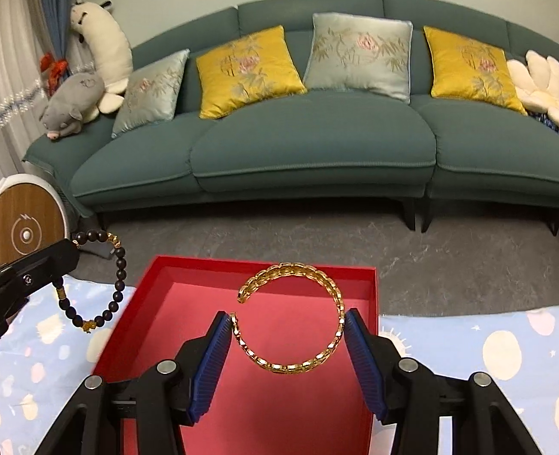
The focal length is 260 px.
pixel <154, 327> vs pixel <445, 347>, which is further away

pixel <154, 327>

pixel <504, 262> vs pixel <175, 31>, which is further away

pixel <175, 31>

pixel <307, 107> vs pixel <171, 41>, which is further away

pixel <171, 41>

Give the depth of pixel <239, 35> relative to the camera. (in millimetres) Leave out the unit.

1060

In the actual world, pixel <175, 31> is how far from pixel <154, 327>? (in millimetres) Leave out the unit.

1511

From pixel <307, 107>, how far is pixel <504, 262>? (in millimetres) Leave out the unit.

834

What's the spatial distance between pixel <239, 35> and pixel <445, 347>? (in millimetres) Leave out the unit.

1431

